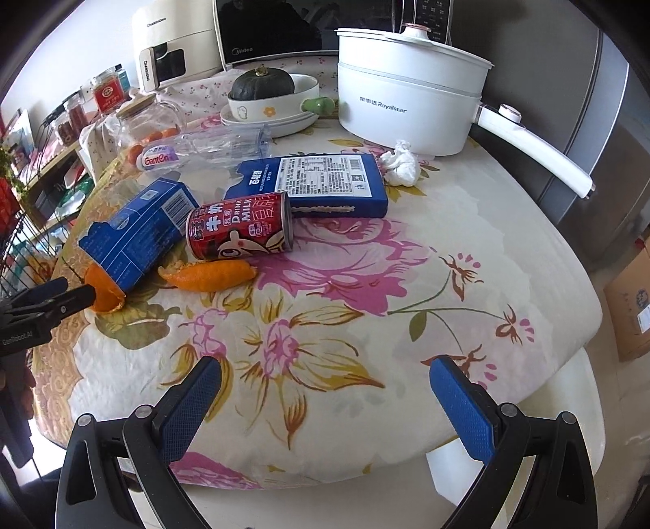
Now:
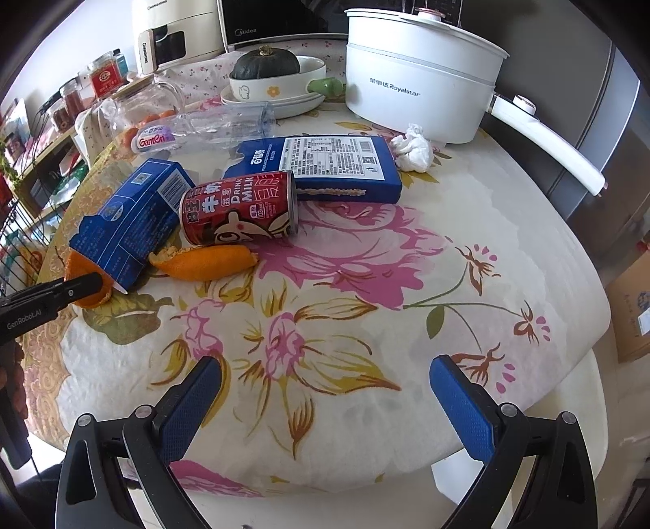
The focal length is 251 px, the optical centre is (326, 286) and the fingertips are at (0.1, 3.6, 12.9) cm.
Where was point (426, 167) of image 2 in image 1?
[414, 181]
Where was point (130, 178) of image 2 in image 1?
[137, 196]
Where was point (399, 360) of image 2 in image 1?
[383, 360]
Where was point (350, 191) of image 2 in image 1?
[340, 208]
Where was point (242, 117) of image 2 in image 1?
[240, 138]
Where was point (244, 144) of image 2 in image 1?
[243, 164]
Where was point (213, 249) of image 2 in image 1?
[216, 263]
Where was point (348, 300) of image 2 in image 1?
[337, 308]
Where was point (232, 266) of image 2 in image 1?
[233, 279]
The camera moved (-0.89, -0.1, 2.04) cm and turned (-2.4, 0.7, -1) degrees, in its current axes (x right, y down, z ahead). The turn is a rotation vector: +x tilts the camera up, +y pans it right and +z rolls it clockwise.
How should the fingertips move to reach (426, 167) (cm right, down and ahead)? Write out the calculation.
Same point in image 1: (414, 181)
Lens distortion: too large to triangulate
Depth ≈ 23.3 cm
Right of the camera ≈ 10.8 cm
Down from the camera ≈ -12.8 cm
Offset = (right, down, depth) − fingertips = (10.8, -12.8, 23.3) − (0.1, 3.6, 12.9) = (10.7, -16.4, 10.4) cm
If I closed now, would that point be between the fingertips? no
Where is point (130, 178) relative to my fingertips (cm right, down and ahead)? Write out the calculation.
Same point in image 1: (137, 196)
Lens distortion: too large to triangulate
Depth ≈ 16.1 cm
Right of the camera ≈ -18.1 cm
Down from the camera ≈ -9.9 cm
Offset = (right, down, depth) − fingertips = (-18.1, -9.9, 16.1) − (0.1, 3.6, 12.9) = (-18.2, -13.5, 3.2) cm
If I closed now, would that point be between the fingertips? no
